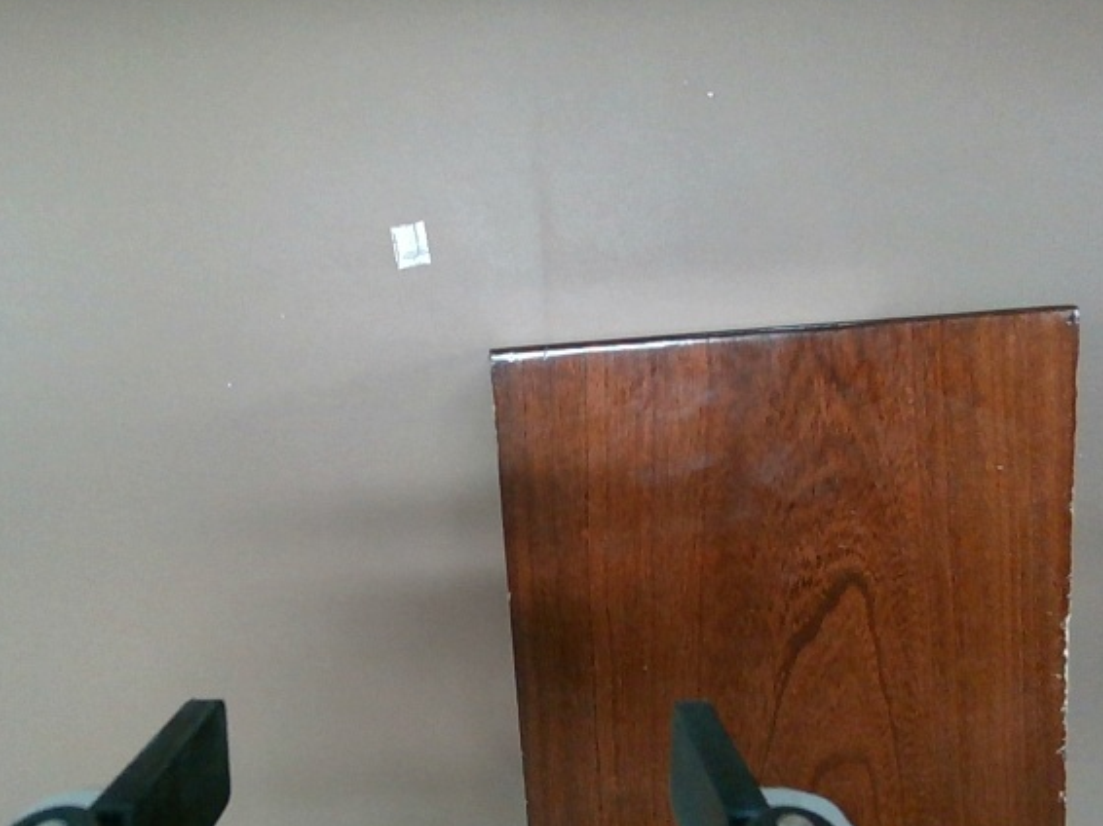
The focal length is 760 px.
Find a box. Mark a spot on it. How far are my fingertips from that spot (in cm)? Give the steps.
Where the fingertips would meet: at (445, 732), depth ≈ 16.4 cm
Box: at (801, 597), depth ≈ 34.6 cm
Ahead = object depth - fingertip depth = 34.6 - 16.4 = 18.2 cm
Right of the fingertips ≈ 15.2 cm
Down from the fingertips ≈ 0.7 cm
Distance = sqrt(ahead^2 + right^2 + down^2) = sqrt(18.2^2 + 15.2^2 + 0.7^2) = 23.7 cm
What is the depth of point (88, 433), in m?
0.559
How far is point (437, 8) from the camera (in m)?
0.509
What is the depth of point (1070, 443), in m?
0.332
